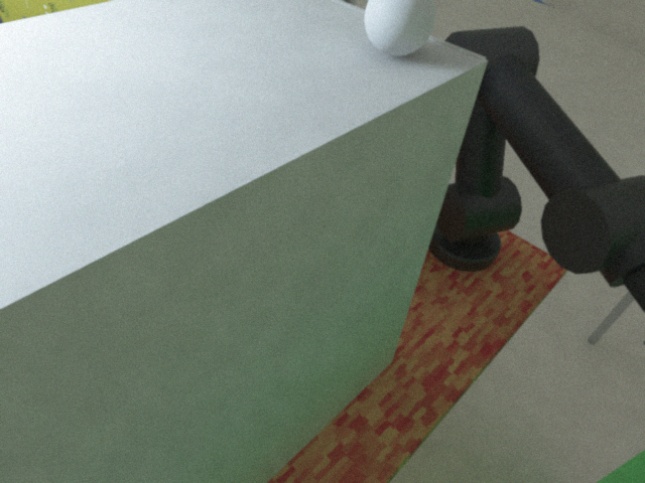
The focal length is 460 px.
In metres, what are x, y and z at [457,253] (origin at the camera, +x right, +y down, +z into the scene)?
(0.259, 0.022, 0.877)

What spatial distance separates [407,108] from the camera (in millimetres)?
335

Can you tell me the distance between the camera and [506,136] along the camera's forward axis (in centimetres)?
68.9

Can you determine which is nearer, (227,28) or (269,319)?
(269,319)

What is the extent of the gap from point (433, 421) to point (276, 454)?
248 mm

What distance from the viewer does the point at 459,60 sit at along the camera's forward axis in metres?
0.384

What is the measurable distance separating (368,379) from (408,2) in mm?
527

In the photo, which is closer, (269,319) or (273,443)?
(269,319)

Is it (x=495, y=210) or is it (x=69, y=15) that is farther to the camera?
(x=495, y=210)

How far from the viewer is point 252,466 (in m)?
0.526

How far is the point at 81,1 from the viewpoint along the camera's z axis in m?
0.572

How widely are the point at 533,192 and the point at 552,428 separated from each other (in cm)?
119.2

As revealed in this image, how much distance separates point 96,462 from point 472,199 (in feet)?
2.263

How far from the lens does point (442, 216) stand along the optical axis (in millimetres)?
872

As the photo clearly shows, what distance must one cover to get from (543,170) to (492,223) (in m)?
0.209

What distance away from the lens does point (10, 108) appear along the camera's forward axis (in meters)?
0.295

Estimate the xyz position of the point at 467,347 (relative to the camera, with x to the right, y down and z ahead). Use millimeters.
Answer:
(244, 179, 770)

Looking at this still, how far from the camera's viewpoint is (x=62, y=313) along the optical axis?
21.2cm

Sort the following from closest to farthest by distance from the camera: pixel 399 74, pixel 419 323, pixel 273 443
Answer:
pixel 399 74 → pixel 273 443 → pixel 419 323

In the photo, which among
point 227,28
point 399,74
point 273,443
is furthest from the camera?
point 273,443

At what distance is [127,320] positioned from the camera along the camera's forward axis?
0.805 ft

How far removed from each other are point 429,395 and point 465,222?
302 millimetres

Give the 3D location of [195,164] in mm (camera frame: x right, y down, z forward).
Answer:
(-74, -45, 263)
